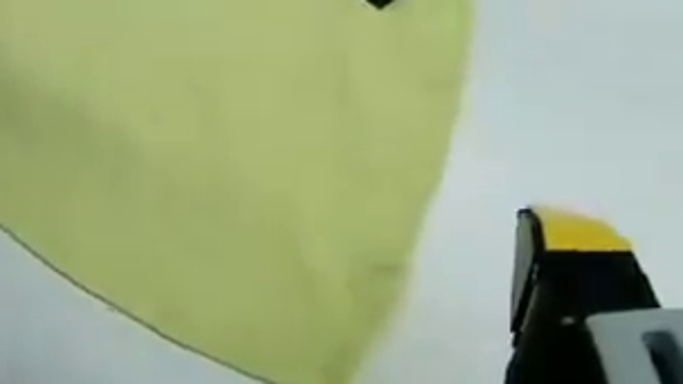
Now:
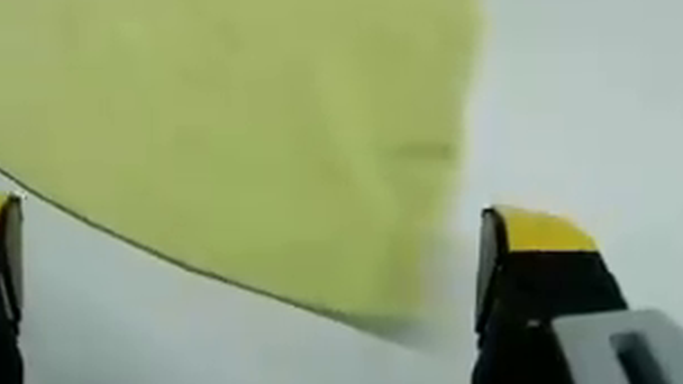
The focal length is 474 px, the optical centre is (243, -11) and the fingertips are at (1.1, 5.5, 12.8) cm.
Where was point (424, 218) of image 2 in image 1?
[376, 321]
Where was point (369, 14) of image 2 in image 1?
[350, 136]
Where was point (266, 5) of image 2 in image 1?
[256, 116]
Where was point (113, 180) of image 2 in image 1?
[101, 251]
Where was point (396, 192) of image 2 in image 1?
[354, 296]
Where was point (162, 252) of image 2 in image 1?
[138, 317]
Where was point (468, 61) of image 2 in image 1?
[436, 185]
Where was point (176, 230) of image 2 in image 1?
[152, 300]
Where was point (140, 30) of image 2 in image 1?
[138, 120]
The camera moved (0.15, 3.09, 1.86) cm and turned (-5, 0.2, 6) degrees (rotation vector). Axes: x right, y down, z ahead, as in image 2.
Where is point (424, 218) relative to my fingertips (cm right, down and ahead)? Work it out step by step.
Match in image 1: (376, 321)
Lens distortion: too large to triangulate
Estimated depth ≈ 12.6 cm
Right of the camera ≈ 5.5 cm
Down from the camera ≈ 7.0 cm
From the fingertips = (right, down, depth) − fingertips = (5.5, 7.0, 12.6) − (1.1, 5.5, 12.8) = (4.4, 1.5, -0.2) cm
Between the fingers? maybe
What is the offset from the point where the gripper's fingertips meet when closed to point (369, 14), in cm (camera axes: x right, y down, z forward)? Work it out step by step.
Match in image 1: (350, 136)
Lens distortion: too large to triangulate
Estimated depth ≈ 17.5 cm
Right of the camera ≈ 4.8 cm
Down from the camera ≈ 1.0 cm
From the fingertips = (right, down, depth) − fingertips = (4.8, 1.0, 17.5) − (1.1, 5.5, 12.8) = (3.7, -4.5, 4.7) cm
Between the fingers? no
